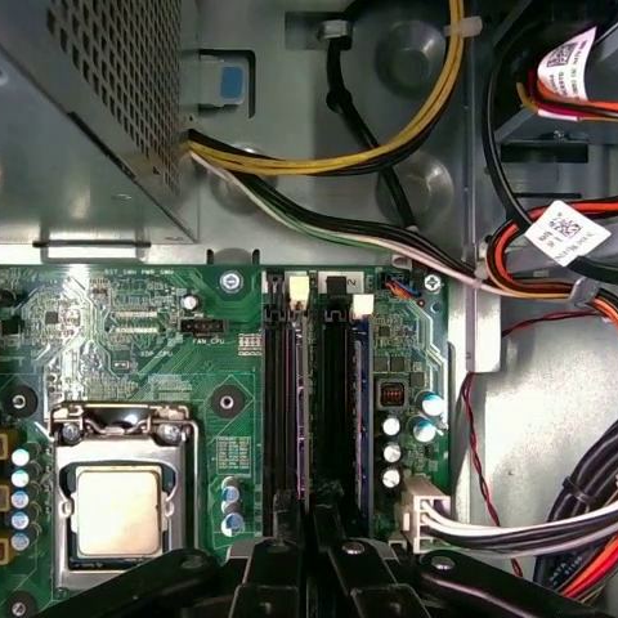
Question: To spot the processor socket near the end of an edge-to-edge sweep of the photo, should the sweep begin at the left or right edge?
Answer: right

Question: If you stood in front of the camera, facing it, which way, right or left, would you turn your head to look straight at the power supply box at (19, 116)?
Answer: right

